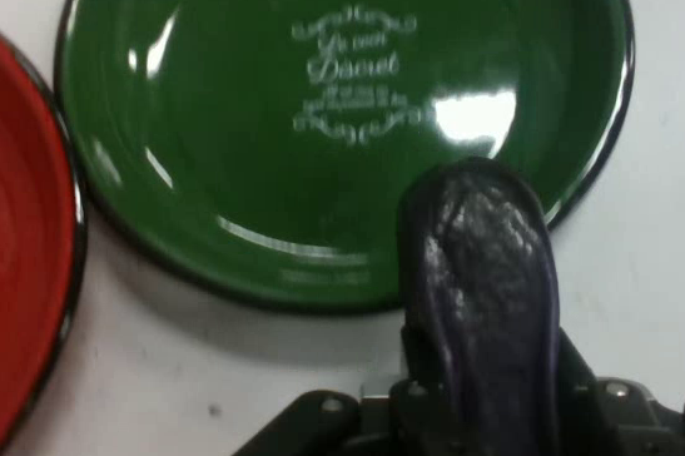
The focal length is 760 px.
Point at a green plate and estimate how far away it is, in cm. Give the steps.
Position in the image: (259, 84)
Edge pixels: (68, 120), (621, 120)
Span in pixels = 621 - 68 = 553 px
Actual span ~ 20.8 cm
Depth = focal length * actual span / span in pixels = 760 * 20.8 / 553 = 28.6 cm
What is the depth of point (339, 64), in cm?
31.5
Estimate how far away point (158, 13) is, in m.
0.320
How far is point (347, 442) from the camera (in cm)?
13.0
